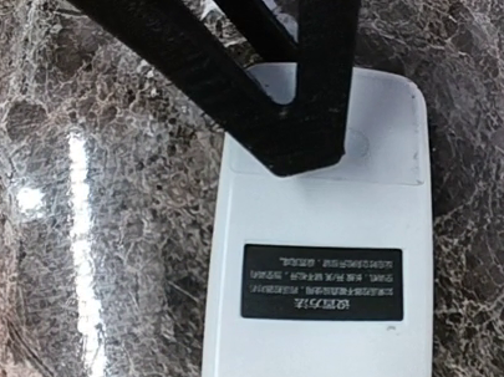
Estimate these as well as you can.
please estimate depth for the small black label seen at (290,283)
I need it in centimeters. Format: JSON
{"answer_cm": 9}
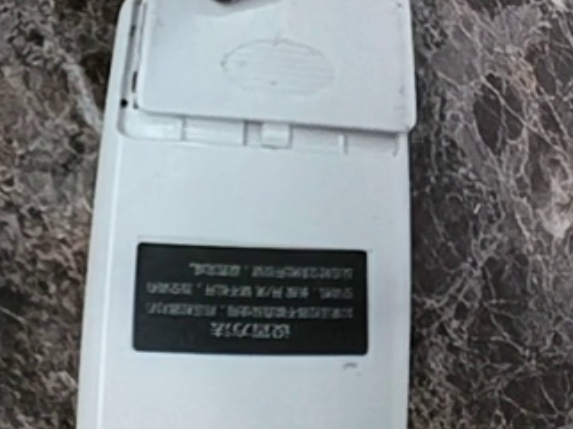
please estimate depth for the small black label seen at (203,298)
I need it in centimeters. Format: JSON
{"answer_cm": 9}
